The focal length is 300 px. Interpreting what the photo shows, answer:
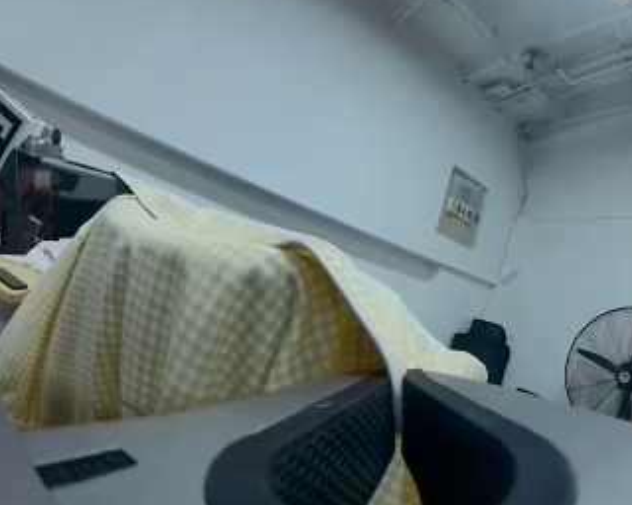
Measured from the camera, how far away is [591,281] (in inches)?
61.52

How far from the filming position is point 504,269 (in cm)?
231.7

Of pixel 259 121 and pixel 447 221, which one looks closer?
pixel 259 121

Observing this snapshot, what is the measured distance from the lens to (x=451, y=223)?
209.4cm

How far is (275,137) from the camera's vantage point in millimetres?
1648

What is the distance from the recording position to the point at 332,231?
1864 mm

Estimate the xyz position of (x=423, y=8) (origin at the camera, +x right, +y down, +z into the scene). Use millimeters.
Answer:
(692, -1831, 1716)

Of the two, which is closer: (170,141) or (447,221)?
(170,141)

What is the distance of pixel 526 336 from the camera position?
6.403 feet

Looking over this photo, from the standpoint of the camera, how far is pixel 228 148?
1.576 m

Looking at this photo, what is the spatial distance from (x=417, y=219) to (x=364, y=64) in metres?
1.146

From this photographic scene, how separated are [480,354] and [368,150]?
1.766 m

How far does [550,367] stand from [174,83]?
3.017 m

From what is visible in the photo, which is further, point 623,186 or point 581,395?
point 623,186

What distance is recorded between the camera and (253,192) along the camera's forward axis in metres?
1.689

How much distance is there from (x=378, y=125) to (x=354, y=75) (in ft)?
1.197

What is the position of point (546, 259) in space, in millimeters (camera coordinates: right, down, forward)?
(1838, 94, 1955)
